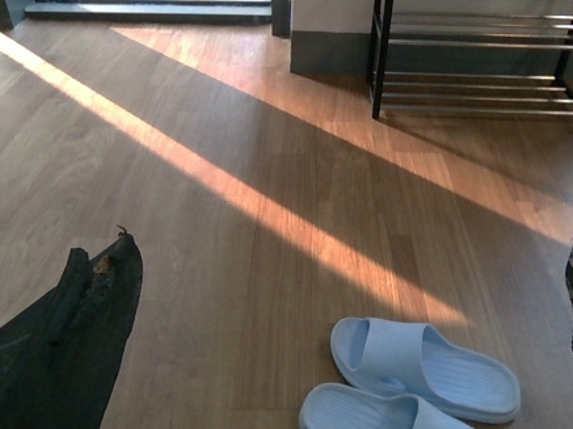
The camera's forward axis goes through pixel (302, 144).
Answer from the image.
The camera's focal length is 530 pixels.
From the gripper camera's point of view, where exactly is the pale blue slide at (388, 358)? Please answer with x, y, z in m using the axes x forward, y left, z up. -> (0.605, -0.101, -0.250)
